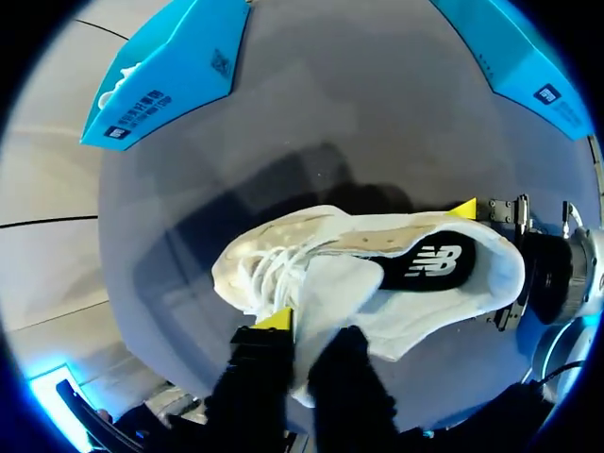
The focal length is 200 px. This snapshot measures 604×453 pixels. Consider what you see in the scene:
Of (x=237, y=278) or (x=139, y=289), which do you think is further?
(x=139, y=289)

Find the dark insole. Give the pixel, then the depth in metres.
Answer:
(415, 269), 0.161 metres

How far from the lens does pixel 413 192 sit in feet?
0.617

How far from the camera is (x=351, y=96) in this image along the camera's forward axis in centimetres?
19.4

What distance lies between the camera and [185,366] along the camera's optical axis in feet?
1.048

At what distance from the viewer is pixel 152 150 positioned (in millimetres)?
288

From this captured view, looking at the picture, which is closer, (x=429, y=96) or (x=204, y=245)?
(x=429, y=96)

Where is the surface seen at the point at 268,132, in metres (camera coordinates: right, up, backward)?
(-0.040, 0.122, -0.224)

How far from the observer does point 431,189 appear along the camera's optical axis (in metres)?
0.182

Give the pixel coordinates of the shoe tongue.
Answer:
[335,293]

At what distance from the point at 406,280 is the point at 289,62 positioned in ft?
1.018

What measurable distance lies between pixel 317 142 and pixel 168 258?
0.298 m

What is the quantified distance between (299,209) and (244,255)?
87 millimetres

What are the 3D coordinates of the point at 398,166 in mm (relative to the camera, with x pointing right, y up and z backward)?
(106, 70, -190)

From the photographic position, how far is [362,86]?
189 millimetres

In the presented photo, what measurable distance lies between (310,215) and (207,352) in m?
0.316

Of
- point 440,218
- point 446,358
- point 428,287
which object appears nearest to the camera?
point 440,218

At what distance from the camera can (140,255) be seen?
0.317 m

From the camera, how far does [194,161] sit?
257 millimetres
